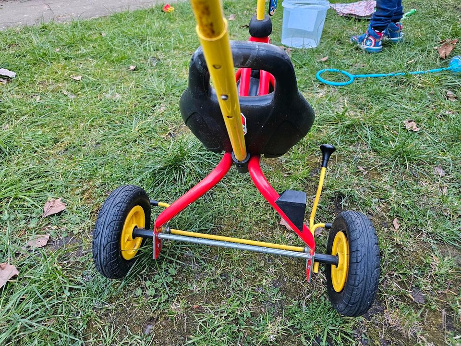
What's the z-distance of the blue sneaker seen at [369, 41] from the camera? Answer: 187.9 cm.
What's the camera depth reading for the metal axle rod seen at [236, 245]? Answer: 93.7 cm.
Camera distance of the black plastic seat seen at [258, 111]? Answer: 82.1 cm.
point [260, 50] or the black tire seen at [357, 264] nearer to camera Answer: Point [260, 50].
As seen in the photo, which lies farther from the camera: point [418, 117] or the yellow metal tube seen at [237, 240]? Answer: Point [418, 117].
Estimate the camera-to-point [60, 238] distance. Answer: 111.9 cm.
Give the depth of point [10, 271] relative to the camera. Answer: 101.7 cm.
